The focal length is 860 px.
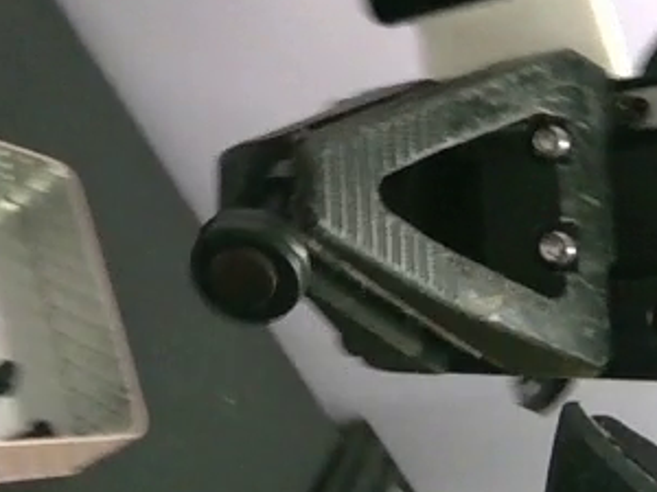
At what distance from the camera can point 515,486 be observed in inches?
30.16

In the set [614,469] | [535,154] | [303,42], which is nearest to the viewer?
[614,469]

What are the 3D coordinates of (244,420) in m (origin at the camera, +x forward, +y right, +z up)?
(0.620, -0.061, -0.123)

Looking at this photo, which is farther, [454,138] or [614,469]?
[454,138]

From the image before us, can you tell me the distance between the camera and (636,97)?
18.5 cm

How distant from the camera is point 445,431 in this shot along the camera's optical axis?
2.520ft

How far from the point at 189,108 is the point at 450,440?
365mm

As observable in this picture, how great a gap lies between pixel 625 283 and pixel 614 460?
0.095m

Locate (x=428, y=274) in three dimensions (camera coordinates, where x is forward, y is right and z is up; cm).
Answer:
(14.4, 1.6, -0.4)

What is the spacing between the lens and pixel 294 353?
0.751 m

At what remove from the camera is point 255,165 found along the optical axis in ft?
0.462

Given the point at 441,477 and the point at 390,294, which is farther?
the point at 441,477

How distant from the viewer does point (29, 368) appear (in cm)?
46.2

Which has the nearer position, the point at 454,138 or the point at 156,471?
the point at 454,138

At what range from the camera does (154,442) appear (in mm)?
525

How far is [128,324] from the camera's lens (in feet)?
1.838

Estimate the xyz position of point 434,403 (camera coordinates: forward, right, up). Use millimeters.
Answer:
(763, 89, -133)

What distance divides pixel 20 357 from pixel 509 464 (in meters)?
0.456

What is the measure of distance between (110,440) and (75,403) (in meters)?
0.061

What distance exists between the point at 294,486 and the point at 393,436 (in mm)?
167

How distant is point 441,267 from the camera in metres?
0.146

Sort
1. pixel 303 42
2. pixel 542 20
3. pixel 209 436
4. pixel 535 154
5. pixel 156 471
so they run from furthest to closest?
pixel 303 42 → pixel 209 436 → pixel 156 471 → pixel 542 20 → pixel 535 154
